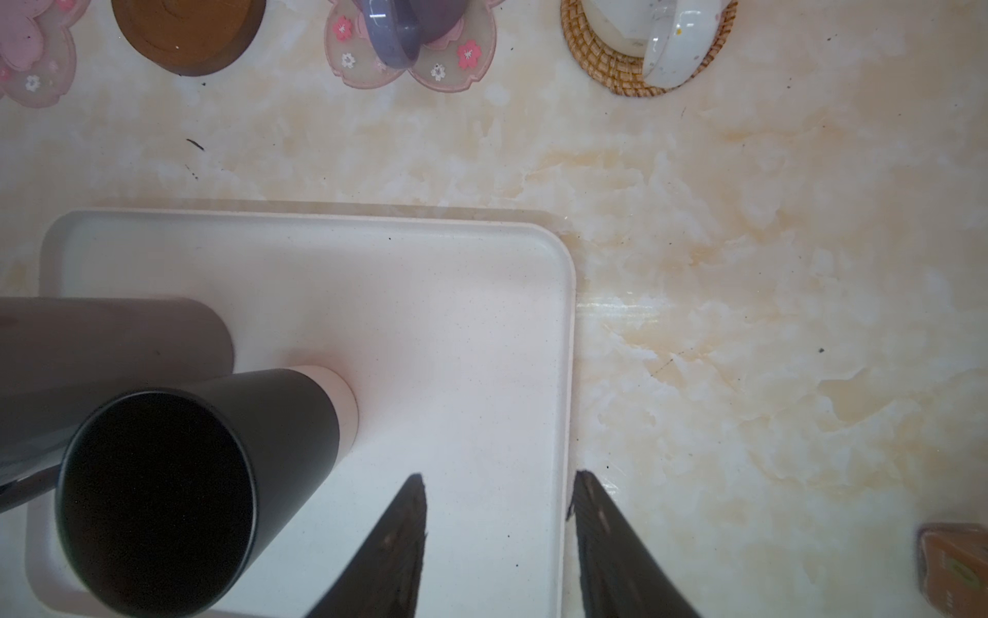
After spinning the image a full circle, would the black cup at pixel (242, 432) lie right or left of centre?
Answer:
left
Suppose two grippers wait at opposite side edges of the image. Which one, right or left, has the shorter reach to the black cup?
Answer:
left
